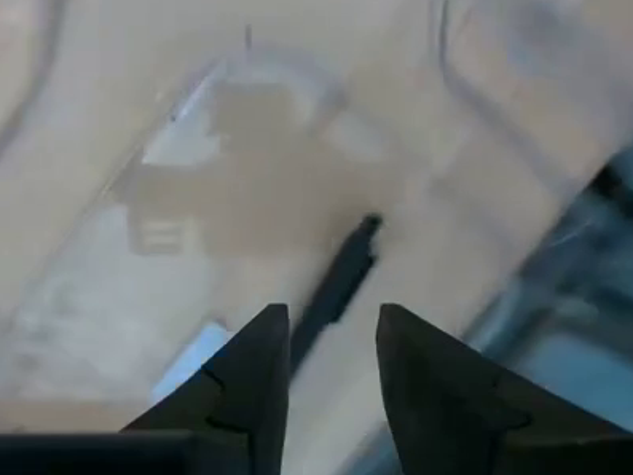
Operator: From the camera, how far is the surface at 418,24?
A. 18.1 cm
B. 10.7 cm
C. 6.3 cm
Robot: A
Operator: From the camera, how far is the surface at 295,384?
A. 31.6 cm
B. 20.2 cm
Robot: B
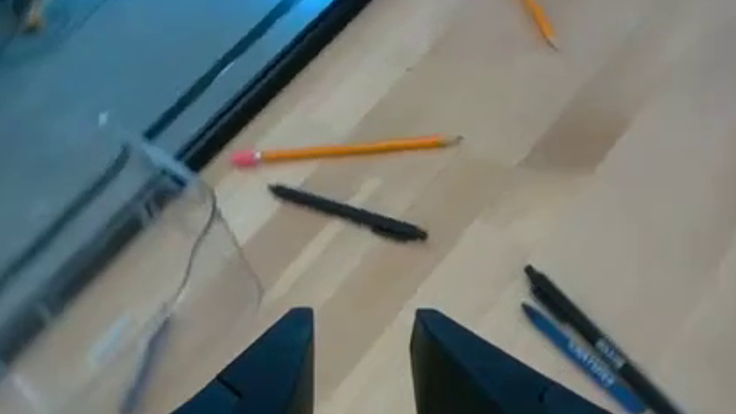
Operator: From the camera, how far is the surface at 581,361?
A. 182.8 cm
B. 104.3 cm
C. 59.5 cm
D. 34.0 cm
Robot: D
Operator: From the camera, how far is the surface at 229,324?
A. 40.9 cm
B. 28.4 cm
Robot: A
